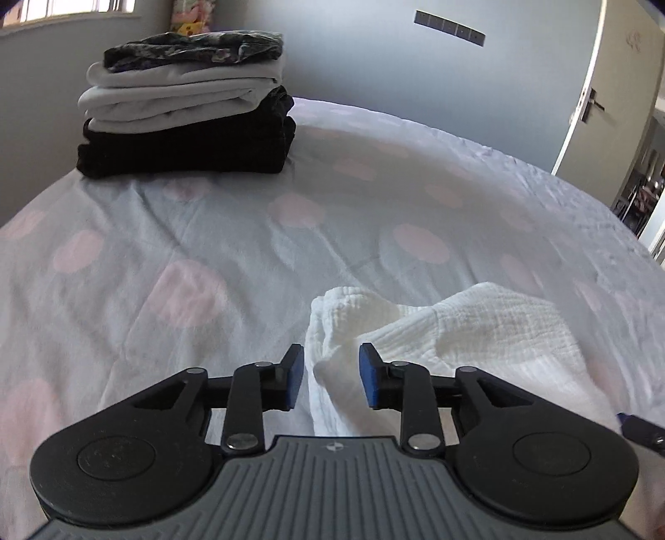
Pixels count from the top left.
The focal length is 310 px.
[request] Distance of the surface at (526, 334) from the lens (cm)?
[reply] 21.7 cm.
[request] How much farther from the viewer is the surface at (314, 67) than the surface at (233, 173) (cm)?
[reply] Approximately 108.9 cm.
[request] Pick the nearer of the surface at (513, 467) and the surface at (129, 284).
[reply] The surface at (513, 467) is nearer the lens.
